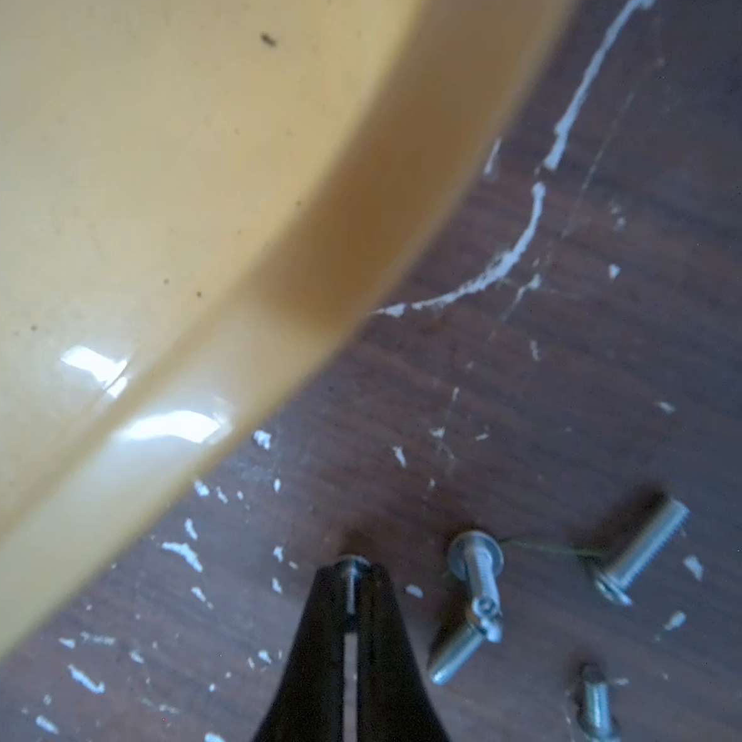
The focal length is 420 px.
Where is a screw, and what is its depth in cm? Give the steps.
Position in the image: (614, 573)
Edges: (604, 595), (667, 496)
Apparent size = √((667 - 604)² + (595 - 496)²) = 117 px
Actual size ≈ 2.3 cm
Depth = focal length × actual size / apparent size = 420 × 2.3 / 117 = 8.3 cm
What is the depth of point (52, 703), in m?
0.121
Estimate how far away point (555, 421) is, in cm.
8.7
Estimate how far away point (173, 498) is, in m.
0.101
